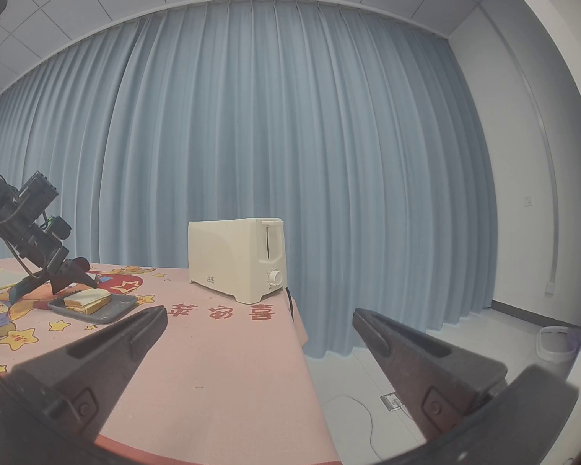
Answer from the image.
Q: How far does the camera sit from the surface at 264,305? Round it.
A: 14 in
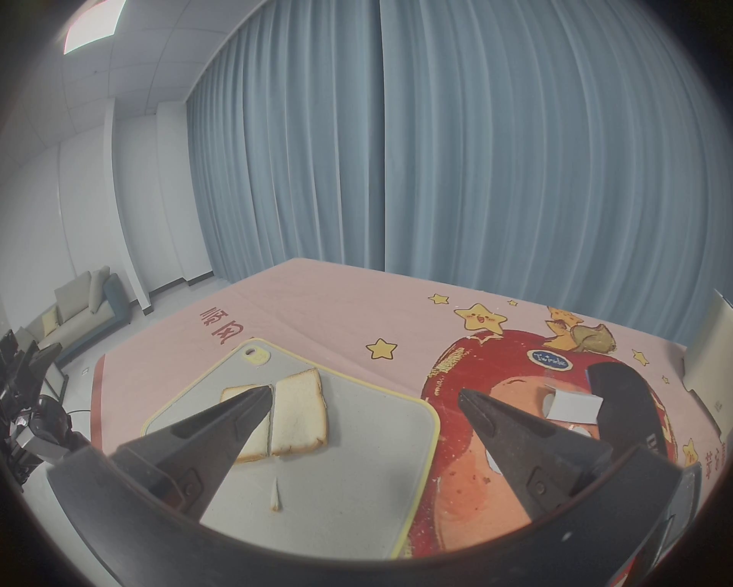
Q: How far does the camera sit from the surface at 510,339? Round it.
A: 9 in
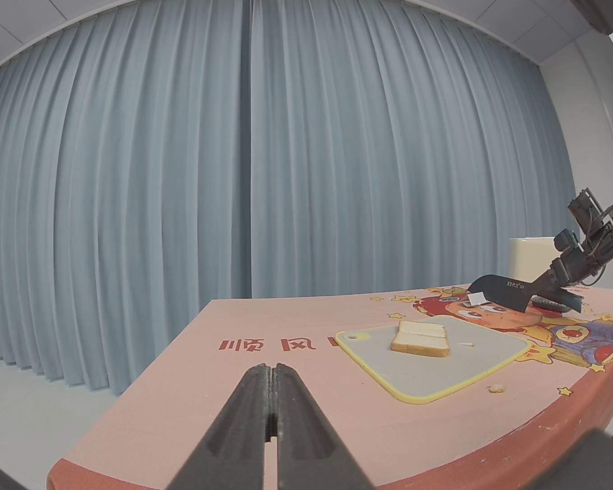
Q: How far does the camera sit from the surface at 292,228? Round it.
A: 46 in
